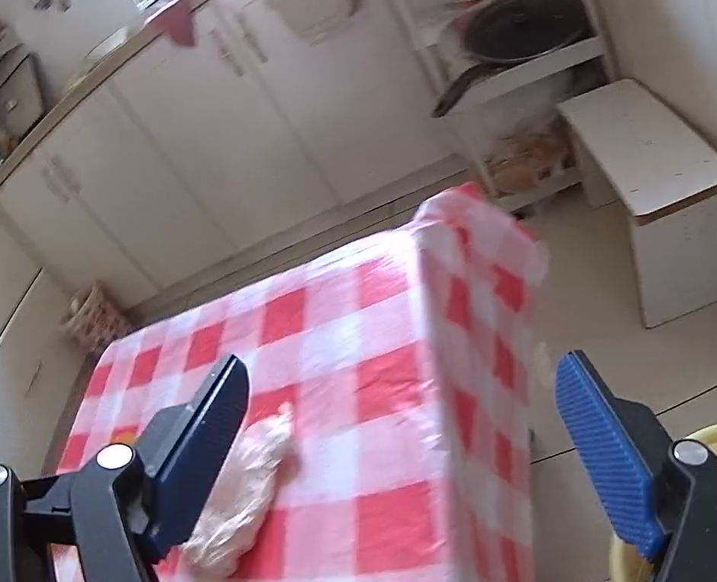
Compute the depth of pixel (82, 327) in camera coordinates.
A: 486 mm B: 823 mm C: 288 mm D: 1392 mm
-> D
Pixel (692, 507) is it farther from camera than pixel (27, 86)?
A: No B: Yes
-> A
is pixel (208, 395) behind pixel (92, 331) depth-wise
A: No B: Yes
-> A
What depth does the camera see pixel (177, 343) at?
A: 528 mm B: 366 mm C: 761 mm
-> A
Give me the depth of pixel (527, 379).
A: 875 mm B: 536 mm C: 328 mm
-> B
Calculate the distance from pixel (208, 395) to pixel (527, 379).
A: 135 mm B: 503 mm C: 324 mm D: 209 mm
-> B
